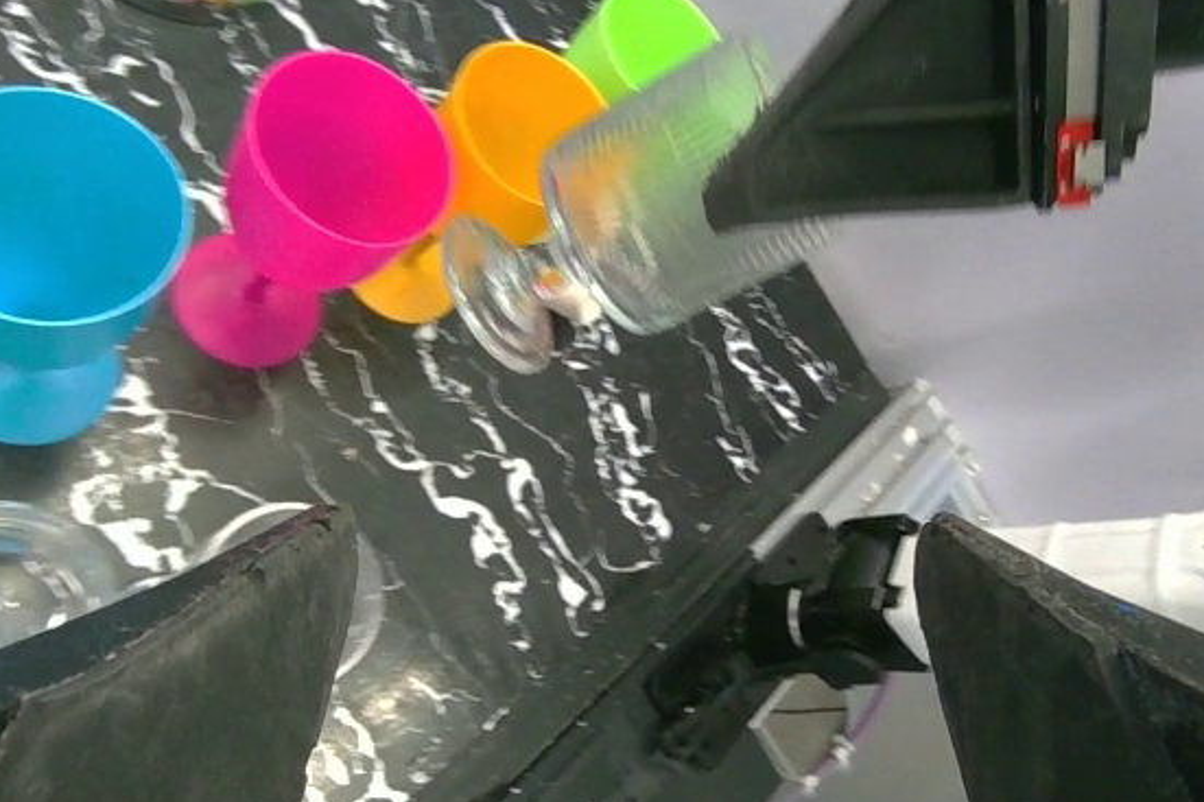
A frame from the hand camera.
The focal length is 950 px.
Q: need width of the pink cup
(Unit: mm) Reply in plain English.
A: roughly 73mm
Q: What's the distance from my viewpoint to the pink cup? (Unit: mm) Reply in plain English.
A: 424mm or so.
